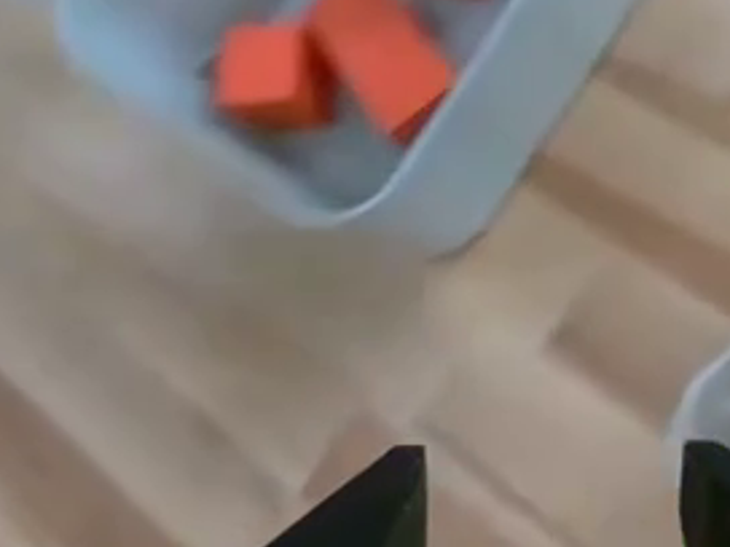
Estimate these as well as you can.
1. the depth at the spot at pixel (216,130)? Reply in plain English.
The distance between the lens and the spot at pixel (216,130) is 33.3cm.
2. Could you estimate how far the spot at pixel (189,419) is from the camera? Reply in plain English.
The camera is separated from the spot at pixel (189,419) by 34.2cm.
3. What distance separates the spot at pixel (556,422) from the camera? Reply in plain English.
The camera depth at the spot at pixel (556,422) is 28.1cm.
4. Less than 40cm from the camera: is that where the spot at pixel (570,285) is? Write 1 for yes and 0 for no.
1
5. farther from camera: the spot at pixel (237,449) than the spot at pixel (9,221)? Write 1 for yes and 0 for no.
0
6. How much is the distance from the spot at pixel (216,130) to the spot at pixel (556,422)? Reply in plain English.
Straight-line distance, the spot at pixel (216,130) to the spot at pixel (556,422): 16.3cm.
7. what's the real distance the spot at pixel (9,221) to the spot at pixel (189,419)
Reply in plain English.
The Euclidean distance from the spot at pixel (9,221) to the spot at pixel (189,419) measures 13.2cm.
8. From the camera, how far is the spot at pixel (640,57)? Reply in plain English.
The camera is separated from the spot at pixel (640,57) by 29.5cm.
